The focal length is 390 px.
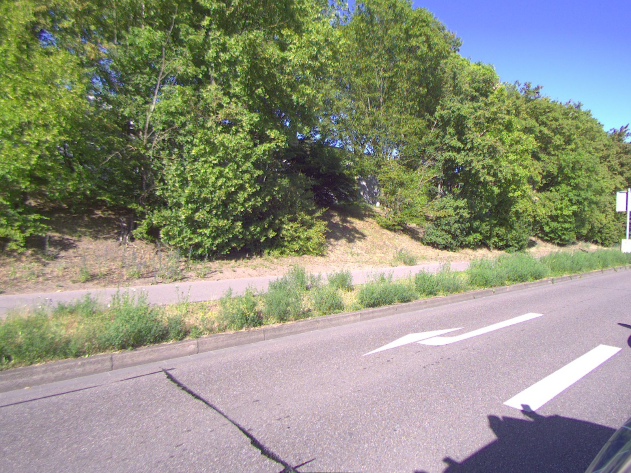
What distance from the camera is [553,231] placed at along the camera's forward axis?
2771 centimetres

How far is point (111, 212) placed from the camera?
1156 centimetres

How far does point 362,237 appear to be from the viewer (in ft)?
53.1

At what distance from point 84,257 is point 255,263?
416 cm

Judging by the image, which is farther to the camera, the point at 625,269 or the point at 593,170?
the point at 593,170

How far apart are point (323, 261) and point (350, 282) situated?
114 inches

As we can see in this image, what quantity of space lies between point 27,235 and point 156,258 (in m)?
2.61

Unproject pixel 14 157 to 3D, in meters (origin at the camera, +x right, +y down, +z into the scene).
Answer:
(-6.10, -1.54, 8.00)

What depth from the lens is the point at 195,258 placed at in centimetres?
1056

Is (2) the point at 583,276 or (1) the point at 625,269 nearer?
(2) the point at 583,276

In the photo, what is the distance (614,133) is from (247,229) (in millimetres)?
42665

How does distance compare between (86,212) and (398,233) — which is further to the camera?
(398,233)

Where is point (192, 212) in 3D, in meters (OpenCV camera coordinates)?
(-3.14, -0.59, 10.03)

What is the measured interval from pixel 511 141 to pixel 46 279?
59.6ft

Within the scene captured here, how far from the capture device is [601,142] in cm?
3449

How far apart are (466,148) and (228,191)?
12657mm

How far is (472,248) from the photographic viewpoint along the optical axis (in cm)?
1947

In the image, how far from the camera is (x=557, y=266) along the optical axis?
13.9 metres

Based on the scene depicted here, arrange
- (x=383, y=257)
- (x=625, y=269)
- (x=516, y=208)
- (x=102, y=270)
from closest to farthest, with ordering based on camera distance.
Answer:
(x=102, y=270) < (x=383, y=257) < (x=625, y=269) < (x=516, y=208)

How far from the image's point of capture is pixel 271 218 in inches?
493

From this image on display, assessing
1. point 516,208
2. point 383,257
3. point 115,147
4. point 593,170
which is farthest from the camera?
point 593,170

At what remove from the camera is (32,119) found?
25.6 ft

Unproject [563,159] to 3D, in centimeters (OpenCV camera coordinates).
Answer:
(1671, -497, 2609)
